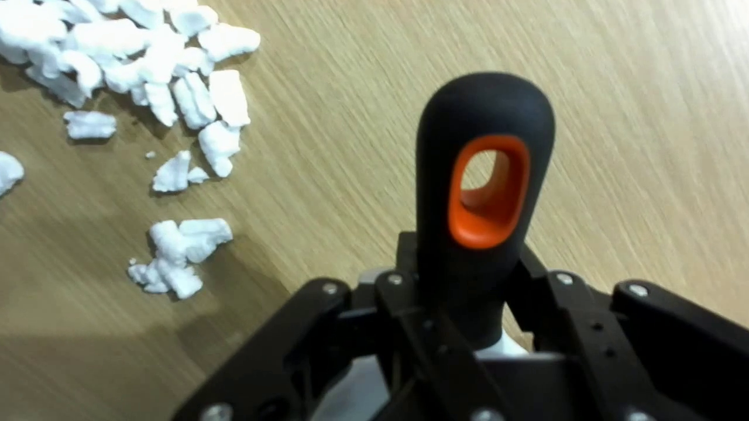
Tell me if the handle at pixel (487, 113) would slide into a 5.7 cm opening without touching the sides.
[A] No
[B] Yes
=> [B]
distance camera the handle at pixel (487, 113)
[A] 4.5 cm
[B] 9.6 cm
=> [B]
